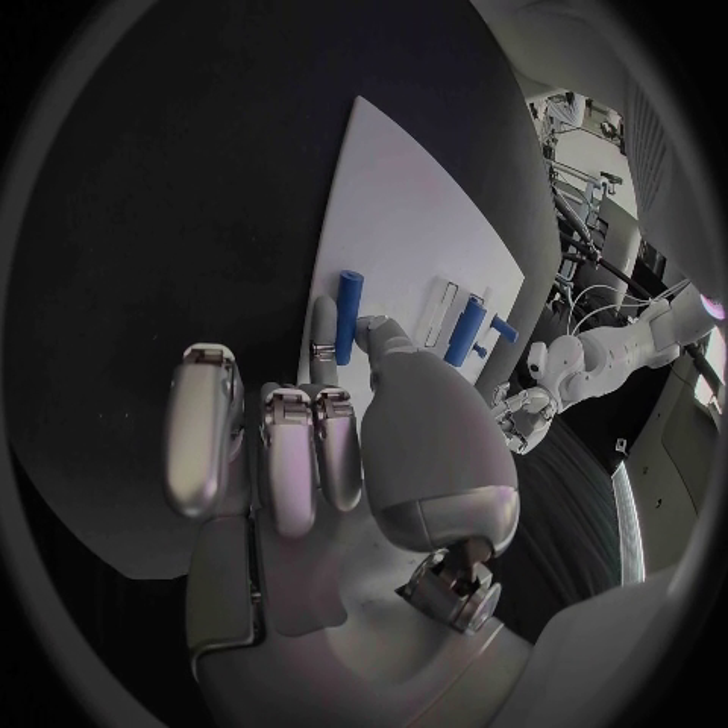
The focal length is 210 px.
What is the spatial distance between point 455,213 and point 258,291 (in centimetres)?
16.1

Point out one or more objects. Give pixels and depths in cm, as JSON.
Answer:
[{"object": "blue peg", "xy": [348, 317], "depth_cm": 12.2}]

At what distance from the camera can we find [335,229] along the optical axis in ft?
0.35

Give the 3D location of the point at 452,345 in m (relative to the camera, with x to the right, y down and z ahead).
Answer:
(0.097, -0.015, 0.200)

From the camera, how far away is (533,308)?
447mm

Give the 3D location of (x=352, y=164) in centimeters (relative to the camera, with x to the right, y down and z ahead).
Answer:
(-0.4, -8.7, 9.1)

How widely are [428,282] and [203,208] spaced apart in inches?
6.52

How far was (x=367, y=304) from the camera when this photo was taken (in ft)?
0.47

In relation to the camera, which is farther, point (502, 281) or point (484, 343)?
point (484, 343)

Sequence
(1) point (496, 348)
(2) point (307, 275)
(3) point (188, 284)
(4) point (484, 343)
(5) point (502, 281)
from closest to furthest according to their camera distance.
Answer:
(3) point (188, 284) → (2) point (307, 275) → (5) point (502, 281) → (4) point (484, 343) → (1) point (496, 348)

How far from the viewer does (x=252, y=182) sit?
0.247ft

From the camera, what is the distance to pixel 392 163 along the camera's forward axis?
0.330 ft

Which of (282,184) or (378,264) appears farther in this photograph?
(378,264)

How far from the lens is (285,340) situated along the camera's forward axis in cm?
12.8

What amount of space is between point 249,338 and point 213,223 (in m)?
0.06

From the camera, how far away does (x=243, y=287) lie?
3.86 inches

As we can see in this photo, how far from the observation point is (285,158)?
77 millimetres

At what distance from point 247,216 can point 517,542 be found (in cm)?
150.4
